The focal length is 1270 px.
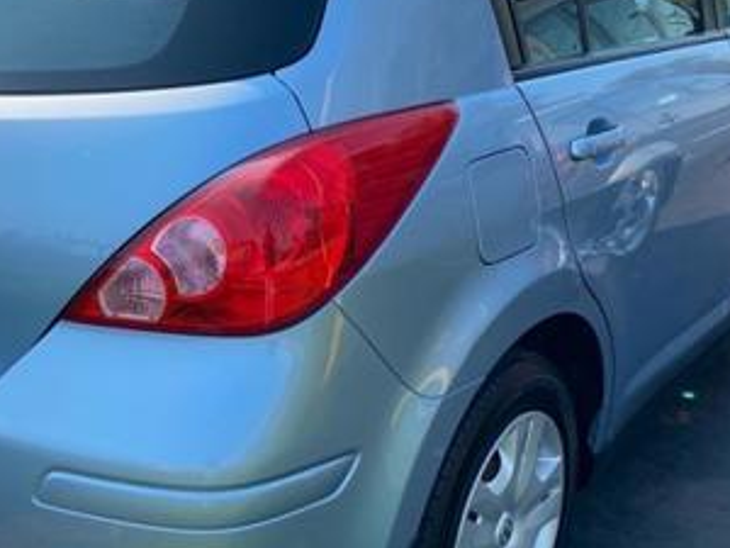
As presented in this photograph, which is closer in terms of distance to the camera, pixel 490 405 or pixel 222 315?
pixel 222 315

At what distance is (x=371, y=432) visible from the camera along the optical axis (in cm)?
206

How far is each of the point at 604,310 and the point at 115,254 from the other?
1.23 m

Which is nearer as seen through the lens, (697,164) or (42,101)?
(42,101)

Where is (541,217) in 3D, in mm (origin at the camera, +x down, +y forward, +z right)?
(-108, 2442, 335)

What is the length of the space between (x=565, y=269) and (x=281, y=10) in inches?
32.4

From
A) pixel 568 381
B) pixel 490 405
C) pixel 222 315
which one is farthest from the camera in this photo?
pixel 568 381

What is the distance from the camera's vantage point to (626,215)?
9.19 feet

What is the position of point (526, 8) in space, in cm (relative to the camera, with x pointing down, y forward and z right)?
(-54, 256, 33)

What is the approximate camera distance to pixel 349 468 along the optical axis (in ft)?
6.69

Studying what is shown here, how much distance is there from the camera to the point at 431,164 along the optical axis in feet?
7.11

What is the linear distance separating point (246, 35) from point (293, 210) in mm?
323

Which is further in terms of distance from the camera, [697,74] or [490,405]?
[697,74]

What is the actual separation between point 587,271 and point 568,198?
0.19m

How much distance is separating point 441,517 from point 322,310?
0.52 meters

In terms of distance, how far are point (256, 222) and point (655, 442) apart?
221 centimetres

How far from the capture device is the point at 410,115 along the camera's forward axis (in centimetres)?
215

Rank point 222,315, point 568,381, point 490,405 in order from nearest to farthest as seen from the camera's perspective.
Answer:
point 222,315
point 490,405
point 568,381

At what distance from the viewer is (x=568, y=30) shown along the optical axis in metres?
2.71

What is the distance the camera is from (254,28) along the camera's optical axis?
2069 mm

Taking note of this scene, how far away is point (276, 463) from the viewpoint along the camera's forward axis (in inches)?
75.9

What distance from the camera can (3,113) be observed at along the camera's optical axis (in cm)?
206

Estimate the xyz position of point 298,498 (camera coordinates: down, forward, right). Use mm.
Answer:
(345, 1971, -104)
